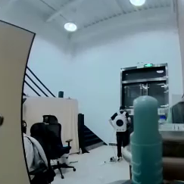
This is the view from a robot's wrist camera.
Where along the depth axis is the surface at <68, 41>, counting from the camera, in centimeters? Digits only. 708.5
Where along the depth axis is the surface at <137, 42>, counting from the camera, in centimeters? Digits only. 475.6
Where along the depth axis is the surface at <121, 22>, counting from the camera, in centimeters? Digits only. 545.4
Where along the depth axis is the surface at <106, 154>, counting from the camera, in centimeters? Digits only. 339.9
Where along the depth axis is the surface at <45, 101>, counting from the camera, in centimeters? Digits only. 379.2
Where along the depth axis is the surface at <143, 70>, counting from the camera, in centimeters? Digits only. 443.7
